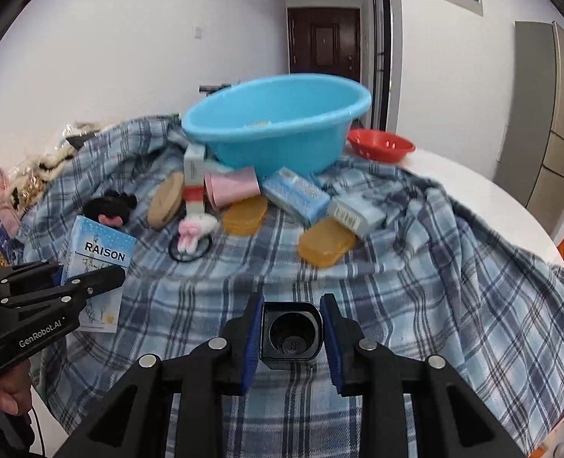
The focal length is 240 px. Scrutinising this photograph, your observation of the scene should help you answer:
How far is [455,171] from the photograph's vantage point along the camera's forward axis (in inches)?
16.23

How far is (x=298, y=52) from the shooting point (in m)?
3.203

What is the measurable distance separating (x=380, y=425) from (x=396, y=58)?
6.061 ft

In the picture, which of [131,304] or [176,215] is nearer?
[131,304]

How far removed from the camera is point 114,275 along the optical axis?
5.79 inches

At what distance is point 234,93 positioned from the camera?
424mm

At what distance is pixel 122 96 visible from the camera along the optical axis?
689 millimetres

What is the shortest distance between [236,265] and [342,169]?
22.7 cm

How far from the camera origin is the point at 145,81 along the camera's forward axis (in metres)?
0.794

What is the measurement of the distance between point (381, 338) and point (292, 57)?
4.391 metres

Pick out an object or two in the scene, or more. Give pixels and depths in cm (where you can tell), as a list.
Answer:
- blue plaid cloth [424,289]: 18.2 cm
- bunny hair tie [193,232]
- red bowl [380,146]
- small black square cap [291,339]: 11.4 cm

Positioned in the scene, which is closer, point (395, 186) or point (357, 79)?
point (395, 186)

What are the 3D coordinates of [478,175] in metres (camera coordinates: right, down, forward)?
(0.470, -0.137, 0.407)

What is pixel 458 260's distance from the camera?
0.174 meters

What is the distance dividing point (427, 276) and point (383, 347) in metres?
0.160

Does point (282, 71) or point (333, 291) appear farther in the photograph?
point (282, 71)

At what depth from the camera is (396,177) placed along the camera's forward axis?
0.301 metres

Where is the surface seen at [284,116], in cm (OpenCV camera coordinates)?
(0.4, -24.6, 47.1)
